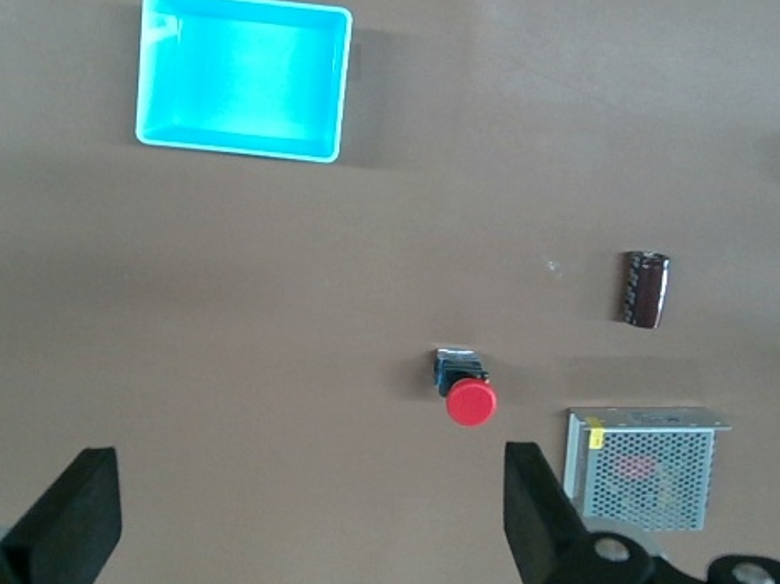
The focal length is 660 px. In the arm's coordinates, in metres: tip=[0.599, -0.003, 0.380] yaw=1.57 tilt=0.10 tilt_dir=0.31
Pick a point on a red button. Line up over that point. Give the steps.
Red button: pixel (473, 400)
Where the gripper would land: (330, 205)
Gap right in the image: about 0.107 m
Gap up in the image: about -0.142 m
Image right, in the arm's axes = (cos(yaw), sin(yaw)) = (cos(1.57), sin(1.57)) = (0.001, 1.000)
Image up, in the arm's axes = (-sin(yaw), cos(yaw)) = (-1.000, 0.001)
Move = gap right * image right + gap up * image up = 0.107 * (0.001, 1.000) + (-0.142) * (-1.000, 0.001) = (0.142, 0.107) m
Target = tip + move = (0.599, -0.003) + (0.142, 0.107) = (0.741, 0.104) m
Distance to move = sqrt(0.142^2 + 0.107^2) = 0.178 m
Already lined up (within 0.02 m)? 0.178 >= 0.02, so no
